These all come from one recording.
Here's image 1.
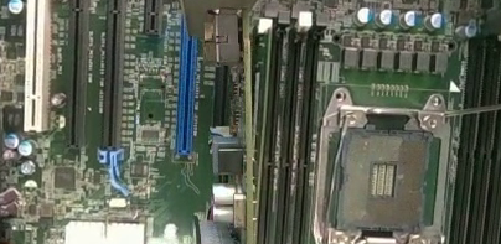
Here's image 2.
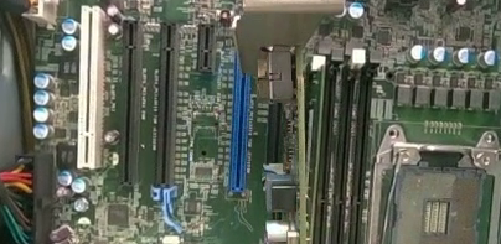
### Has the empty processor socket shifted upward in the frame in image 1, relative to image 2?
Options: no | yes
yes

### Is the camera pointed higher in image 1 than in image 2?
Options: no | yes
no

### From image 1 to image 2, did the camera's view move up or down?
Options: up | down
up

